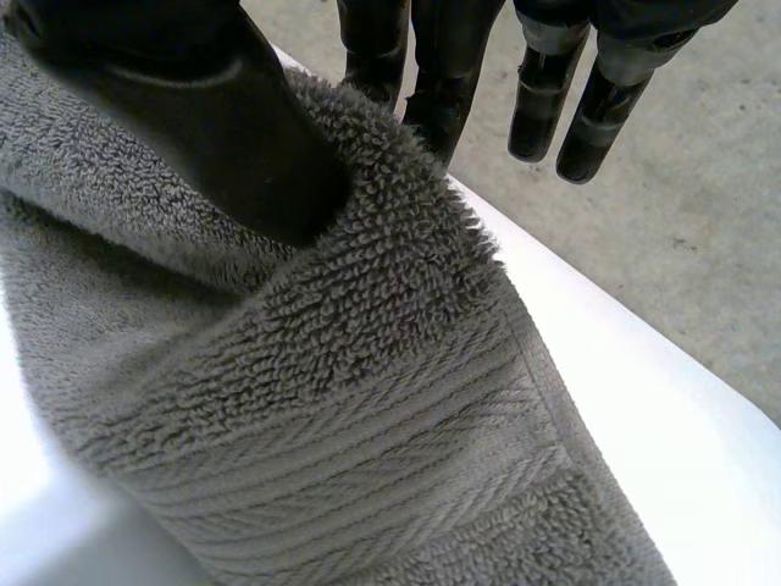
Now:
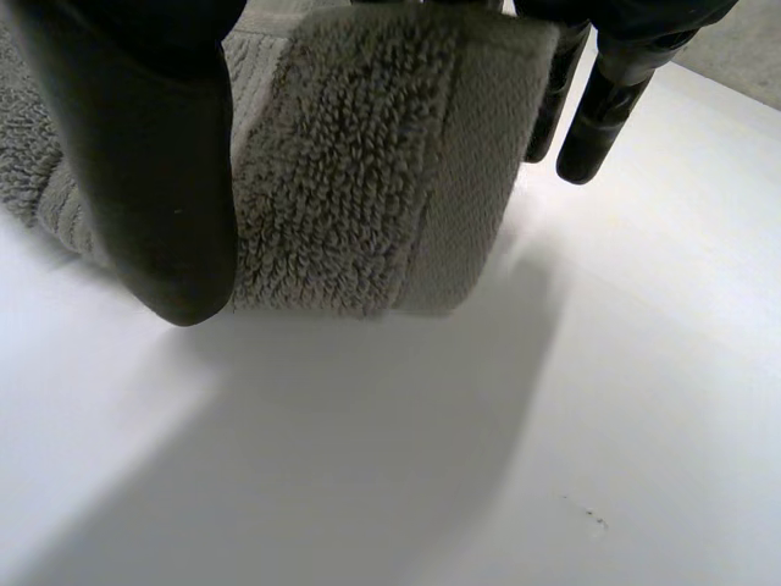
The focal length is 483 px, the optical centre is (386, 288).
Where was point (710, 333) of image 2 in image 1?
out of view
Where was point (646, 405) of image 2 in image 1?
out of view
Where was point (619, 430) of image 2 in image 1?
out of view
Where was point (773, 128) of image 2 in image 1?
[689, 380]
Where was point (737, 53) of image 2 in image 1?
[662, 301]
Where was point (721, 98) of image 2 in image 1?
[648, 340]
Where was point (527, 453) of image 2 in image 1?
out of view
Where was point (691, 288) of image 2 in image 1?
out of view
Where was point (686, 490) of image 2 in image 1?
out of view
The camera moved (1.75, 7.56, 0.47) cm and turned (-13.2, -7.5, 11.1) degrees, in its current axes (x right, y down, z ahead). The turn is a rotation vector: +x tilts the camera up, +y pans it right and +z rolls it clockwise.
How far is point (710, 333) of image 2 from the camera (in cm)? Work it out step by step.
In image 1: out of view, so can't triangulate
Depth by eye: about 20.9 cm
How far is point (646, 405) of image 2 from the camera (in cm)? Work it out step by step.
In image 1: out of view, so can't triangulate
Depth by eye: about 17.8 cm
